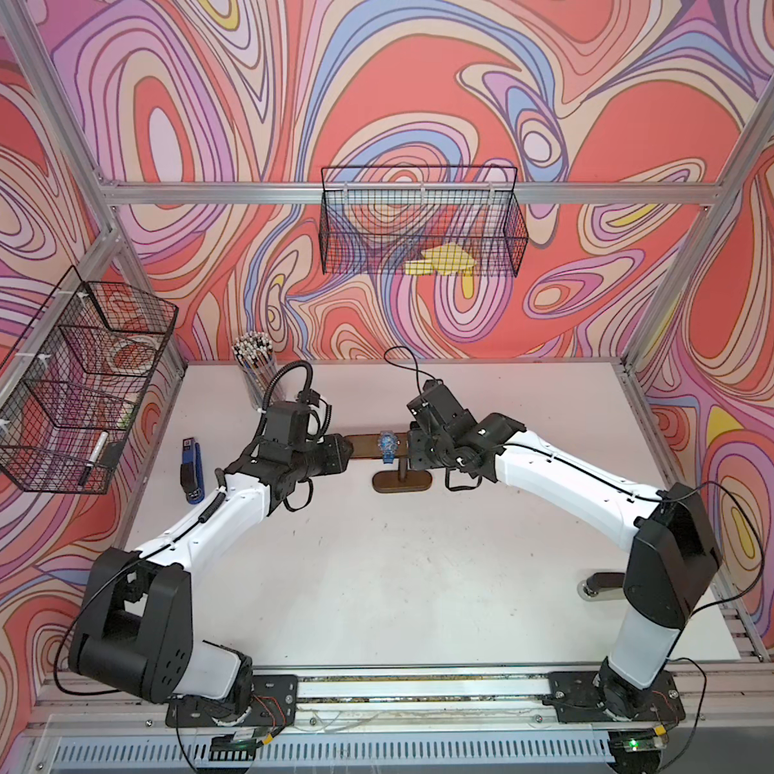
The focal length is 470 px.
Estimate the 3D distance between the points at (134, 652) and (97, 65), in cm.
87.7
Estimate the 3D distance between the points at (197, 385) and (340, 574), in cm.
63.3
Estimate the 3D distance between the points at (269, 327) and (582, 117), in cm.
79.0
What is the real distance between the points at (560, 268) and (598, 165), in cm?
22.5
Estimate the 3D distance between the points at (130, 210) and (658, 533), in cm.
105.1
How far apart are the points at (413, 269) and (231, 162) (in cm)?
40.4
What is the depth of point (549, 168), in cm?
90.5
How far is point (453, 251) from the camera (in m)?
0.919
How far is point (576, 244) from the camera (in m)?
1.021
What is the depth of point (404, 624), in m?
0.834
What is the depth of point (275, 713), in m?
0.730
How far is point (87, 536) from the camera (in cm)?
88.8
